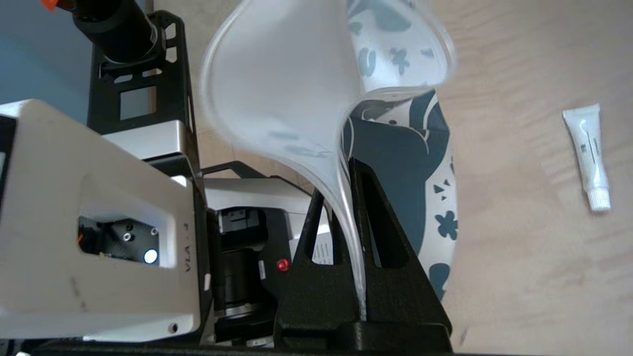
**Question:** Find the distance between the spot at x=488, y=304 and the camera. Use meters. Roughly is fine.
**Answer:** ~0.19 meters

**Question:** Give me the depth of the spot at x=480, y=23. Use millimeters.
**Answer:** ~256 millimeters

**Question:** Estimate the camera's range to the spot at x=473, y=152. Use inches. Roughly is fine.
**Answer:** ~9 inches

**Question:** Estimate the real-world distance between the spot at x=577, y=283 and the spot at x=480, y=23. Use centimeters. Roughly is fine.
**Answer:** ~20 centimeters

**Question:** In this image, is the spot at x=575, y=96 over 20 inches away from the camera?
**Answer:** No

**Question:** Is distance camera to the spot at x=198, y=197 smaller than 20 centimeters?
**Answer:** No

